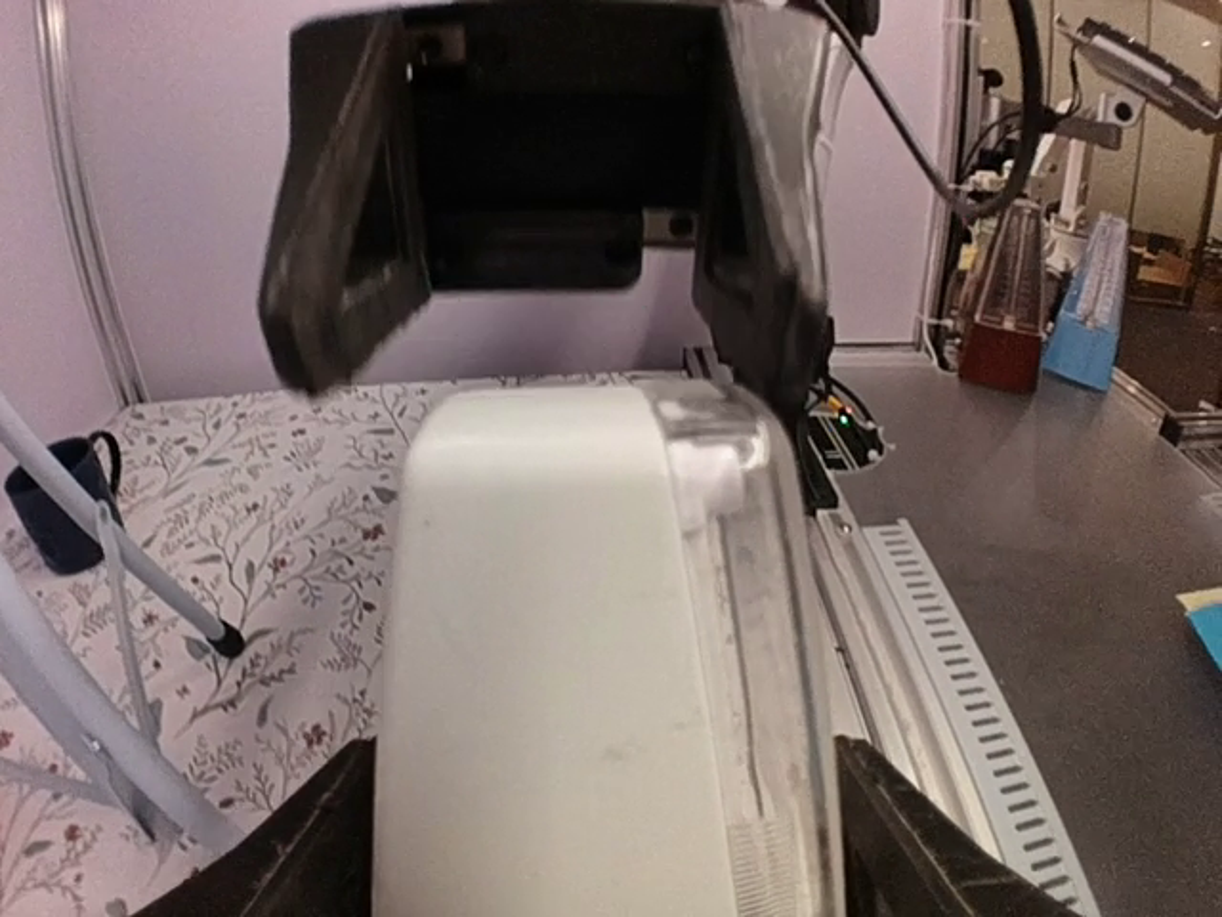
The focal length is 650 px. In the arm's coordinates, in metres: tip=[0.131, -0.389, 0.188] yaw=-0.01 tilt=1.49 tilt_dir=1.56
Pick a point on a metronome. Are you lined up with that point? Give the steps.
Metronome: at (573, 669)
Spot straight below the gripper: (607, 778)
Offset right in the image ≈ -0.003 m
Offset up in the image ≈ -0.011 m, ignoring height (the point only appears above the landing spot because of the viewpoint)
Image right, in the arm's axes = (cos(yaw), sin(yaw)) = (cos(-0.01), sin(-0.01)) = (1.000, -0.010)
Image up, in the arm's axes = (-sin(yaw), cos(yaw)) = (0.010, 1.000)
Move = offset right × image right + offset up × image up = -0.003 × (1.000, -0.010) + (-0.011) × (0.010, 1.000) = (-0.003, -0.011) m
New position = tip + move = (0.131, -0.389) + (-0.003, -0.011) = (0.128, -0.400) m
Distance to move = √((-0.003)² + (-0.011)²) = 0.011 m
Lined up (within 0.02 m)? 0.011 < 0.02, so yes
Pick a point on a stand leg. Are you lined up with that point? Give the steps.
Stand leg: at (115, 553)
Spot straight below the gripper: (607, 778)
Offset right in the image ≈ -0.218 m
Offset up in the image ≈ 0.121 m
Image right, in the arm's axes = (cos(yaw), sin(yaw)) = (cos(-0.01), sin(-0.01)) = (1.000, -0.010)
Image up, in the arm's axes = (-sin(yaw), cos(yaw)) = (0.010, 1.000)
Move = offset right × image right + offset up × image up = -0.218 × (1.000, -0.010) + 0.121 × (0.010, 1.000) = (-0.217, 0.123) m
New position = tip + move = (0.131, -0.389) + (-0.217, 0.123) = (-0.086, -0.266) m
Distance to move = √((-0.217)² + 0.123²) = 0.249 m
Lined up (within 0.02 m)? 0.249 ≥ 0.02, so no
